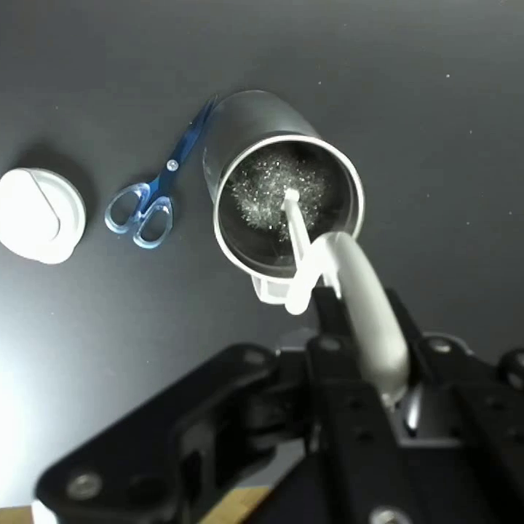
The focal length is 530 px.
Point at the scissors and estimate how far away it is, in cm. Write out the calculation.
Location: (151, 191)
Opposite edges: (132, 228), (215, 95)
Size in pixels = sqrt((215 - 132)^2 + (228 - 95)^2) = 157 px
Actual size: about 15.0 cm
Distance from the camera = focal length * actual size / size in pixels = 530 * 15.0 / 157 = 50.6 cm
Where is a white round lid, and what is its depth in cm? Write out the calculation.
Location: (35, 201)
Opposite edges: (16, 253), (56, 173)
Size in pixels = sqrt((56 - 16)^2 + (253 - 173)^2) = 89 px
Actual size: about 8.8 cm
Distance from the camera = focal length * actual size / size in pixels = 530 * 8.8 / 89 = 52.4 cm
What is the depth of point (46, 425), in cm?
61.1
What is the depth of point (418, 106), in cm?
51.0
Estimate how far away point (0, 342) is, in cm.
56.4
